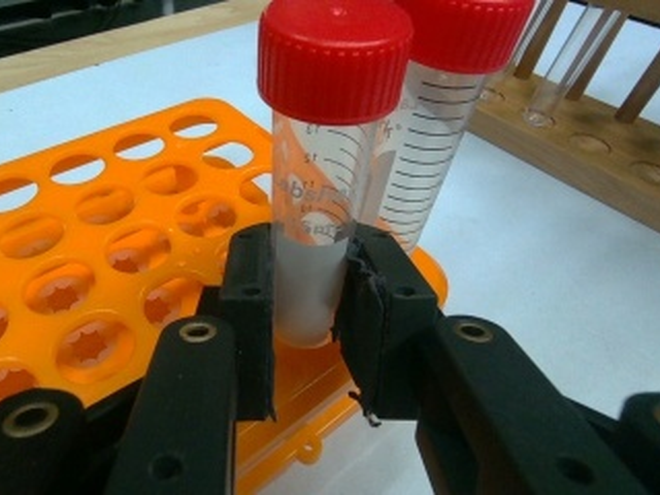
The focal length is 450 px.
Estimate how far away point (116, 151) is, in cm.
16.1
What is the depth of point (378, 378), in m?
0.075
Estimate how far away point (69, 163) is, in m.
0.155
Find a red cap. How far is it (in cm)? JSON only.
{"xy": [335, 42], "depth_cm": 4.8}
